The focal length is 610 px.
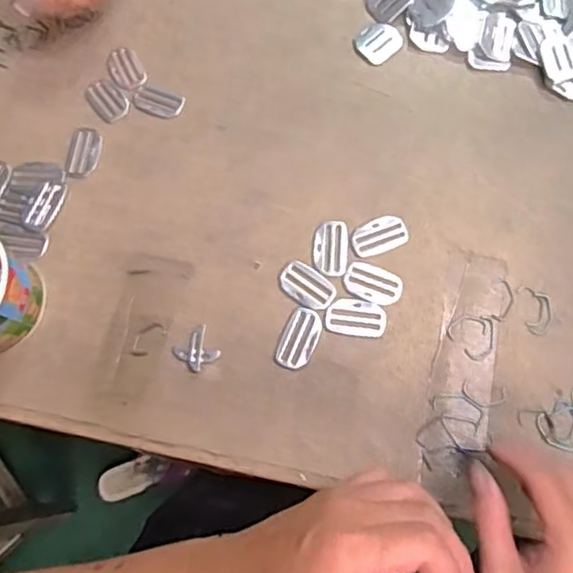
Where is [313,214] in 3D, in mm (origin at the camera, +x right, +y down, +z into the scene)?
(26, -62, 501)

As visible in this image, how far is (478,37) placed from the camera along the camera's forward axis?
511 mm

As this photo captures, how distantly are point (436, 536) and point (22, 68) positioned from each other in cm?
52.6

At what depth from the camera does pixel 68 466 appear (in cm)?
127.1

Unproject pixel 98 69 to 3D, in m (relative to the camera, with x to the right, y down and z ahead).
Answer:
(-0.168, -0.202, 0.560)

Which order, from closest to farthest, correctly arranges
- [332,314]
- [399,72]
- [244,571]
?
[244,571] < [332,314] < [399,72]

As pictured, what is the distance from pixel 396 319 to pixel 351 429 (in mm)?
87

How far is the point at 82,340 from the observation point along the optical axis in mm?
505

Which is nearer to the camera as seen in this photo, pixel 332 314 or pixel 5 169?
pixel 332 314

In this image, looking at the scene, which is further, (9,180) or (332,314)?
(9,180)

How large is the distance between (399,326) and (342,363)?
52 mm

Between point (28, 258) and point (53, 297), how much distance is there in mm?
38

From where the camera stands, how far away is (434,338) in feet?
1.527

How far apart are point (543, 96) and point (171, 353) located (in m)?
0.381

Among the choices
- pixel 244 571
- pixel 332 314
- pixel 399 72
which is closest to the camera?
pixel 244 571

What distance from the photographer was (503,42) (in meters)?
0.508

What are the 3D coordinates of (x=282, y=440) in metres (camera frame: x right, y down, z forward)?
(0.002, 0.107, 0.461)

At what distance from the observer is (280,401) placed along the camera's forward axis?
1.535 ft

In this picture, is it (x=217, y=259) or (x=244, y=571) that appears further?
(x=217, y=259)

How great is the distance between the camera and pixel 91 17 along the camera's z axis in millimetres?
574

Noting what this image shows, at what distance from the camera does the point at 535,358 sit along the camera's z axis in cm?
45.2

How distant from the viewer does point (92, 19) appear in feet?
1.884

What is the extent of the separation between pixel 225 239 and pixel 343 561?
0.915 ft
